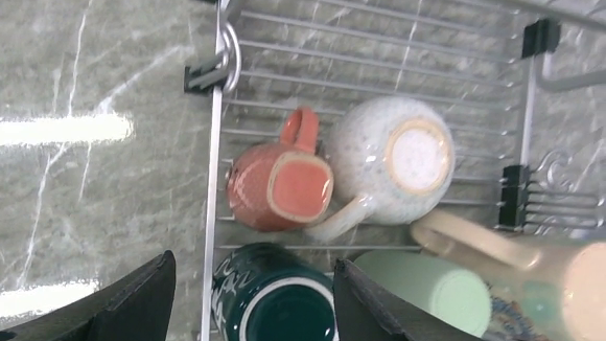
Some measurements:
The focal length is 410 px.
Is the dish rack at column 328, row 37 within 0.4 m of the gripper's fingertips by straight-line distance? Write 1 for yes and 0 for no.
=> 1
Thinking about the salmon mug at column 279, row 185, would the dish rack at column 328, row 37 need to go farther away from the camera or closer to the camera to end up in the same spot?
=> closer
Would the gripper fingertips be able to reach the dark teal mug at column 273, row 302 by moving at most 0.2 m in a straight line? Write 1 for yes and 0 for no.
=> 1
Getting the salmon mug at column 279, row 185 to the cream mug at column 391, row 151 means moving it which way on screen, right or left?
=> right
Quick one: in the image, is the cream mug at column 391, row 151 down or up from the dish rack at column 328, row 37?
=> down
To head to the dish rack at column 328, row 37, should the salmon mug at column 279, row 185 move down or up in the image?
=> up
